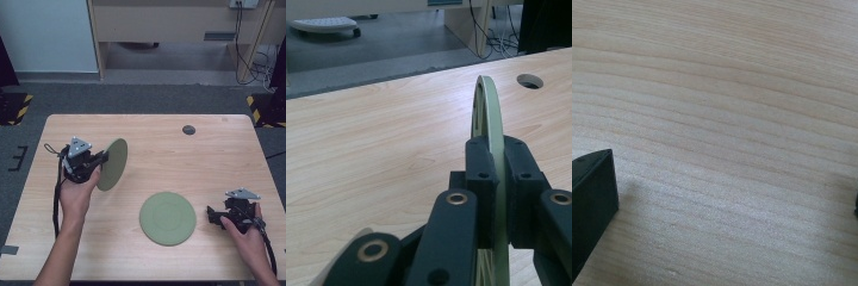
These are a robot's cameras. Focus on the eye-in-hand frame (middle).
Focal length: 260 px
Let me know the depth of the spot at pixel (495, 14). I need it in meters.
2.151 meters
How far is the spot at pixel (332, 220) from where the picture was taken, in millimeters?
262 millimeters
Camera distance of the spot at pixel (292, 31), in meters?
1.851 meters
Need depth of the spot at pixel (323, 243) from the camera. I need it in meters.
0.246 meters
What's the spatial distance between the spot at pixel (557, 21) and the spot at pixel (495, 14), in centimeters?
99.3 centimeters
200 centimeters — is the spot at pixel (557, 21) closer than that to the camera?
Yep
